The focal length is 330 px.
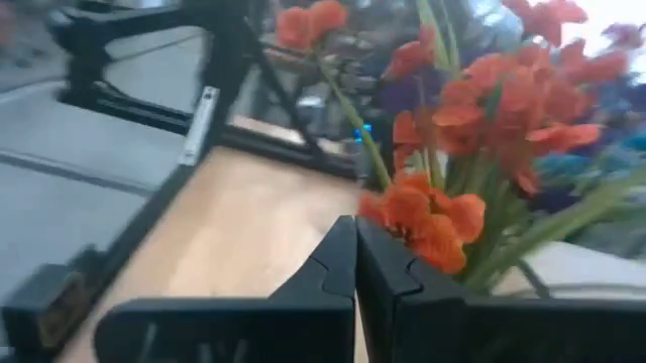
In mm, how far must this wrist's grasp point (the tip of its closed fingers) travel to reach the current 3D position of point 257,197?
435

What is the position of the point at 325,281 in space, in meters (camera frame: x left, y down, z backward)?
(-0.001, 0.020, -0.064)

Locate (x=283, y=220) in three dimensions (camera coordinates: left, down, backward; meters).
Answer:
(0.058, 0.062, -0.495)

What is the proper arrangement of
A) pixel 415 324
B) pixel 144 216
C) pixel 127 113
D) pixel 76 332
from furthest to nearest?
pixel 127 113 → pixel 144 216 → pixel 76 332 → pixel 415 324

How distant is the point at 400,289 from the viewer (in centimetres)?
6.3

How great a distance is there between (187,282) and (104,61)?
0.48 meters

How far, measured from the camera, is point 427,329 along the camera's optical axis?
5.1 cm

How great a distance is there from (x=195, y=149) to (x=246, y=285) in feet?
0.94

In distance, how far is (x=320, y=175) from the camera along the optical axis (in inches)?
26.24

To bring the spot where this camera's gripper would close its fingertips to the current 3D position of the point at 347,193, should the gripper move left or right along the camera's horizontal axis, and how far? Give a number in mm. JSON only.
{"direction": "right", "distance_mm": 40}

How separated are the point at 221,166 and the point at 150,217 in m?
0.19

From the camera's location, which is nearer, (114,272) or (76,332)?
(76,332)

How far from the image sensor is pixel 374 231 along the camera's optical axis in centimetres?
9.3

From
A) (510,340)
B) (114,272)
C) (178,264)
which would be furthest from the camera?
(178,264)

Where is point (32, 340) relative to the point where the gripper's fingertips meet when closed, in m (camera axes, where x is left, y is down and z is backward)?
(0.215, 0.096, -0.121)

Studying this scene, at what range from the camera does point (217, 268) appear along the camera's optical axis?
372 millimetres

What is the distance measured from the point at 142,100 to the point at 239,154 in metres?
0.23

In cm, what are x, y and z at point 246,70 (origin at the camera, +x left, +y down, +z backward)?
(13.4, -19.5, -58.6)

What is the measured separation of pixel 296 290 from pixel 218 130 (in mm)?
591

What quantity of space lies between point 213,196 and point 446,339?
0.48 m

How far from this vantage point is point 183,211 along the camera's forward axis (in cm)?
44.2

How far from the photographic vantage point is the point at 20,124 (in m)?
1.75

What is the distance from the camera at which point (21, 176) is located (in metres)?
1.41

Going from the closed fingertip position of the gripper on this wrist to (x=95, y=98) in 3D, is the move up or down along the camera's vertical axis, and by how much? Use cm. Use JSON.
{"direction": "up", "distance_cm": 16.8}

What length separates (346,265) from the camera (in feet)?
0.24

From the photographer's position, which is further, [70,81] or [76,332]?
[70,81]
